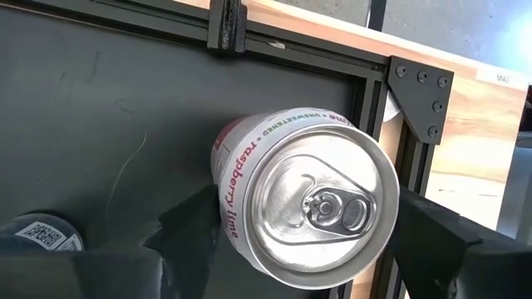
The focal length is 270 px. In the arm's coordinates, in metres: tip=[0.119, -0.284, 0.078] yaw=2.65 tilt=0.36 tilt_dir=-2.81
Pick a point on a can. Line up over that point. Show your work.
Can: at (305, 177)
Spot straight below the gripper: (295, 197)
Error right in the picture ≈ -0.004 m
Error up in the picture ≈ 0.012 m
Picture right, in the arm's axes = (cos(yaw), sin(yaw)) = (cos(2.65), sin(2.65)) = (-0.882, 0.472)
Picture up, in the arm's axes = (-sin(yaw), cos(yaw)) = (-0.472, -0.882)
Move = error right × picture right + error up × picture up = -0.004 × (-0.882, 0.472) + 0.012 × (-0.472, -0.882) = (-0.002, -0.012) m
Goal = tip + move = (0.119, -0.284) + (-0.002, -0.012) = (0.117, -0.296) m
Length of the move = √((-0.002)² + (-0.012)²) = 0.012 m
Already lined up (within 0.02 m)? 0.012 < 0.02, so yes
